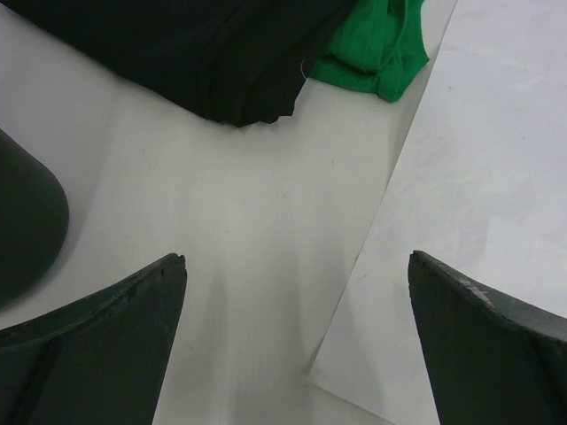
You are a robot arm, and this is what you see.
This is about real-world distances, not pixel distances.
Distance of pixel (498, 161) relative to pixel (367, 218)?
9.4 cm
Distance from pixel (50, 65) to pixel (455, 115)?
27.5 cm
Measure the straight-line distance from pixel (148, 312) to pixel (348, 110).
18.7 cm
Is pixel (50, 65) further back in the scene than pixel (148, 312)?
yep
